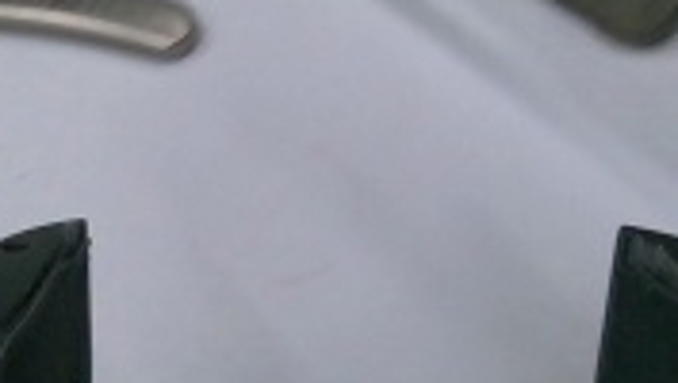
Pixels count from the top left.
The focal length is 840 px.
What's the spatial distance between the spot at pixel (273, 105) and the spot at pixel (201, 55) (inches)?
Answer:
1.0
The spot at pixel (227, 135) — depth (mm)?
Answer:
197
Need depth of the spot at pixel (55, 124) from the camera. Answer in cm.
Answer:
19.9
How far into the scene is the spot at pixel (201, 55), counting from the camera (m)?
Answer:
0.213
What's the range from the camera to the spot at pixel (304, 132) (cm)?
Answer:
19.8
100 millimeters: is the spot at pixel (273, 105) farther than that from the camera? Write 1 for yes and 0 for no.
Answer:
1
